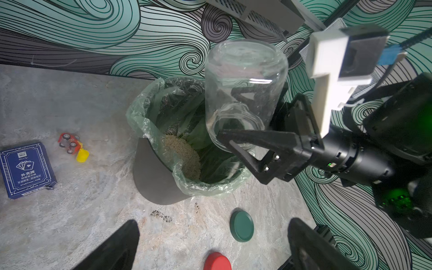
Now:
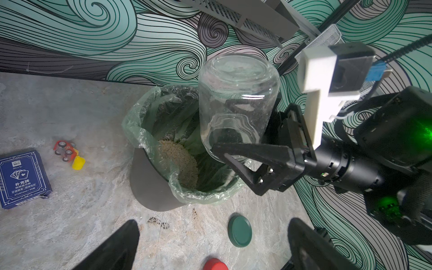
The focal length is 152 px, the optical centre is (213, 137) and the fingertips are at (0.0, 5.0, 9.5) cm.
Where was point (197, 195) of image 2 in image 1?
[201, 186]
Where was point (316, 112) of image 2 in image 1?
[325, 98]
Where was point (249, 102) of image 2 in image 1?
[256, 88]
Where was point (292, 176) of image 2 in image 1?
[299, 162]
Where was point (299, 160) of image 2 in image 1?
[307, 147]
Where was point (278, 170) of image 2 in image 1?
[285, 156]
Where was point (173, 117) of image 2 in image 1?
[176, 110]
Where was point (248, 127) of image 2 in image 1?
[254, 117]
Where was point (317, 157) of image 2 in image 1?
[325, 145]
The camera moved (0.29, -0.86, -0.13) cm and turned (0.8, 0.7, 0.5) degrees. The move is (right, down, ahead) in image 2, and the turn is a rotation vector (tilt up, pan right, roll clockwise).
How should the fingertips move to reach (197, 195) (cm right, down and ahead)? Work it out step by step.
Match in image 1: (201, 186)
Lens distortion: small
With the camera's turn undone = (201, 186) rotated by (-0.8, -0.7, -0.5) degrees = (200, 189)
Parallax in y = 189 - 195 = -6 px, too small to triangulate
Estimated depth ≈ 20.8 cm
Right of the camera ≈ -2.2 cm
Down from the camera ≈ 7.5 cm
From the fingertips = (right, down, depth) - fingertips = (-2.2, 7.5, 20.8) - (0.0, 5.0, 9.5) = (-2.2, 2.5, 11.3) cm
Between the fingers? no
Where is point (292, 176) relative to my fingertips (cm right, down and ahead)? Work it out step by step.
Match in image 1: (299, 162)
Lens distortion: small, but non-square pixels can throw off triangulation
Estimated depth ≈ 15.2 cm
Right of the camera ≈ 8.0 cm
Down from the camera ≈ 3.6 cm
From the fingertips = (right, down, depth) - fingertips = (8.0, 3.6, 15.2) - (0.0, 5.0, 9.5) = (8.0, -1.4, 5.7) cm
Between the fingers? no
